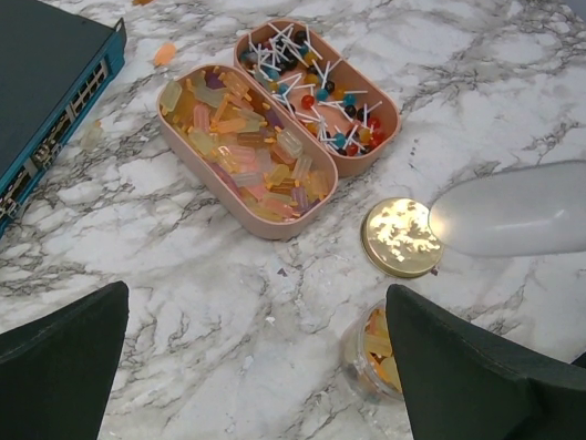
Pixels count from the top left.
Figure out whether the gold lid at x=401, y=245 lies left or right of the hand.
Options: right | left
right

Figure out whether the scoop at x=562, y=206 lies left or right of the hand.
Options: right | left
right

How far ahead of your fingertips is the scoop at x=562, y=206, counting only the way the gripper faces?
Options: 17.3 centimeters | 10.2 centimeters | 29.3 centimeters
10.2 centimeters

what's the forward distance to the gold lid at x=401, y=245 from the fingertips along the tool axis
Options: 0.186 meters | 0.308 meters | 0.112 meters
0.186 meters

